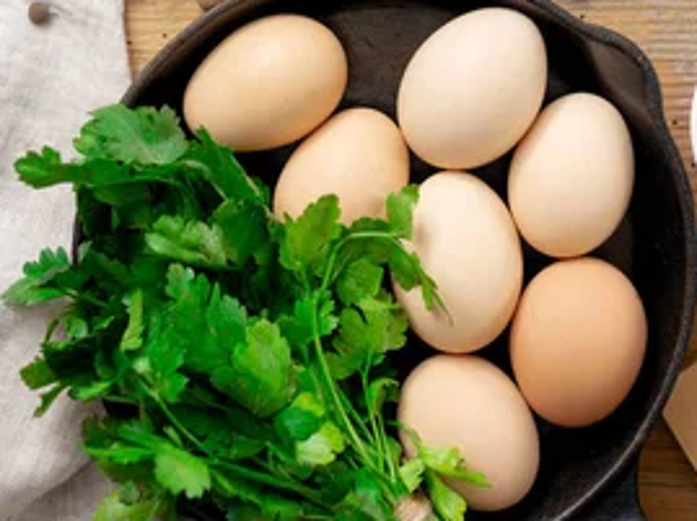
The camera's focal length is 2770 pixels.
Prompt: narrower than 7 centimeters, the brown egg located at (x=465, y=263)? Return a boolean.
Response: true

Prompt: How long is the brown egg located at (x=465, y=263) please? Tell me briefly.
Response: Roughly 5.7 centimeters at its longest.

Prompt: Tell me the distance from the camera to the brown egg located at (x=465, y=263). Tell me briefly.
Response: Roughly 88.7 centimeters from the viewpoint.

